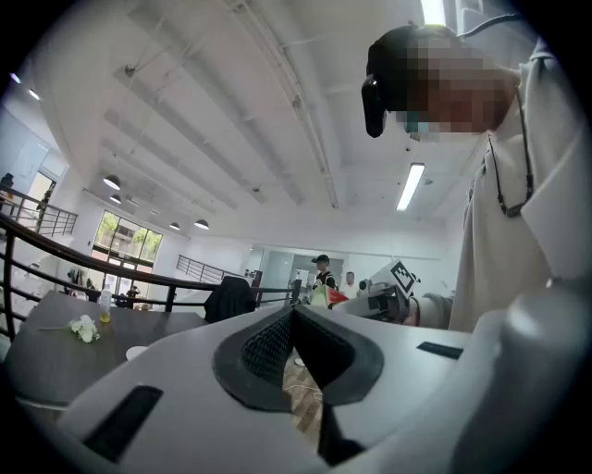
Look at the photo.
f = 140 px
(1) Identify whichever of the spot at (x=204, y=290) and the spot at (x=271, y=273) lies farther from the camera.
Solution: the spot at (x=271, y=273)
(2) Which one is more in the foreground, the spot at (x=351, y=197) or the spot at (x=248, y=229)?
Solution: the spot at (x=351, y=197)
(3) What's the depth of the spot at (x=215, y=247) in this frame in metres?
Solution: 5.65 m
(4) How much is the distance from the spot at (x=204, y=290) to the spot at (x=271, y=273) in metres?
Solution: 4.83 m
(5) Quick one: the spot at (x=366, y=263) or the spot at (x=168, y=244), which is farther out from the camera?
Solution: the spot at (x=168, y=244)
